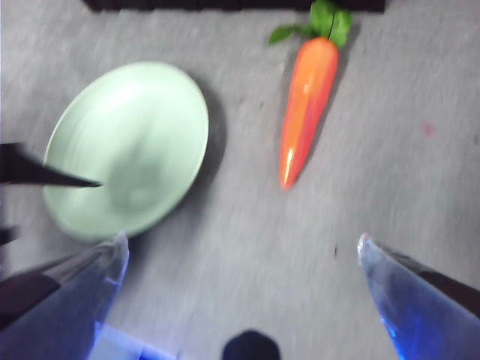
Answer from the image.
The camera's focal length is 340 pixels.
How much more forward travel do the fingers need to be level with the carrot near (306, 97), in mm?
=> 199 millimeters
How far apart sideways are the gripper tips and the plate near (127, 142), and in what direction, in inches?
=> Left 5 inches
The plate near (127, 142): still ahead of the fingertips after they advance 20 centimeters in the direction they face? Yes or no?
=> Yes
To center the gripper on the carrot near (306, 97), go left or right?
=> Right
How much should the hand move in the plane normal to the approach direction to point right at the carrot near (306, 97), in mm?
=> Right 56 millimeters; up 30 millimeters
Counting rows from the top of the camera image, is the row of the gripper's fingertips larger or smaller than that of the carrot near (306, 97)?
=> Larger
